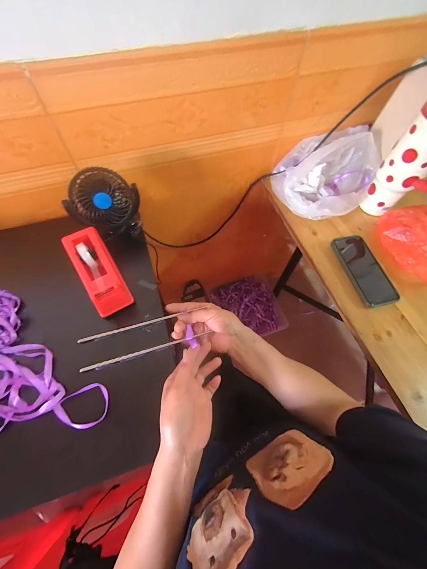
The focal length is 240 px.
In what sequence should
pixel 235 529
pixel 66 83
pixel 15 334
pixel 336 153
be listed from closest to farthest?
pixel 235 529
pixel 66 83
pixel 15 334
pixel 336 153

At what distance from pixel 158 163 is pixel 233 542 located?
61.3cm

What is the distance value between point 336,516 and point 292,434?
12.1cm

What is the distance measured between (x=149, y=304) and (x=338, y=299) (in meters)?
0.37

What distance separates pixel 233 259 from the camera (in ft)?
3.32

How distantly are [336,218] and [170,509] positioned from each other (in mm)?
615

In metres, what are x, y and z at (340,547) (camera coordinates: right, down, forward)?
(0.098, 0.204, 0.184)

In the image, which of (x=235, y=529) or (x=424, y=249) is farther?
(x=424, y=249)

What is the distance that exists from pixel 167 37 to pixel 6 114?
0.89m

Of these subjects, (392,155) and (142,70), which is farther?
(392,155)

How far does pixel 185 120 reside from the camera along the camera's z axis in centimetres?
46.0

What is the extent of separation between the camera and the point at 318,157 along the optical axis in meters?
0.53

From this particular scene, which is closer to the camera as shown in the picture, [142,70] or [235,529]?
[235,529]

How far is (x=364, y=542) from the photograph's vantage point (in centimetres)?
18.0

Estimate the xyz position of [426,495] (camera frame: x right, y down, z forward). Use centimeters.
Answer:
(17.0, 16.8, 18.9)

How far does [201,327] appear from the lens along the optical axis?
1.441ft

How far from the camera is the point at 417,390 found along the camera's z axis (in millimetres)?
401

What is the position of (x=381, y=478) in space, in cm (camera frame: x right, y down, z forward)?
(15.3, 17.6, 21.6)

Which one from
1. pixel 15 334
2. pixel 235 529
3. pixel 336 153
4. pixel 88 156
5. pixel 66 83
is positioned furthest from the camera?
pixel 336 153

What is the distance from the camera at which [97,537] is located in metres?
0.51

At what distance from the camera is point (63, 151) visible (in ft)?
1.42

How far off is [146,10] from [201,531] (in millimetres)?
1382

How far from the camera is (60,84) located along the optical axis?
0.36 metres
